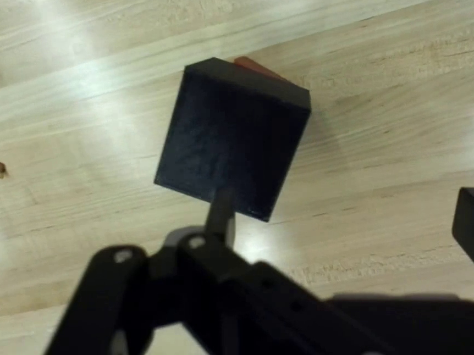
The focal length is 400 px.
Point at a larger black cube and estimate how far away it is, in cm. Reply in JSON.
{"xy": [241, 115], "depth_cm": 20.0}
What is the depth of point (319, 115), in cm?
31.8
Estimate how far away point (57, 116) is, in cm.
34.2
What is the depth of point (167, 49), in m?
0.32
